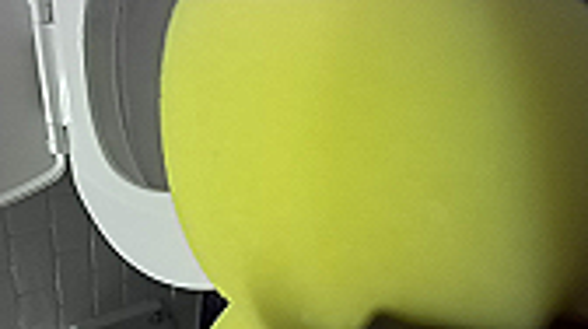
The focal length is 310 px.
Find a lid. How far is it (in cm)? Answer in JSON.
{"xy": [33, 162], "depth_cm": 41.4}
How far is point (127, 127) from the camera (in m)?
0.41
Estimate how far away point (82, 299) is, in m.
0.84
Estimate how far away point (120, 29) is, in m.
0.40
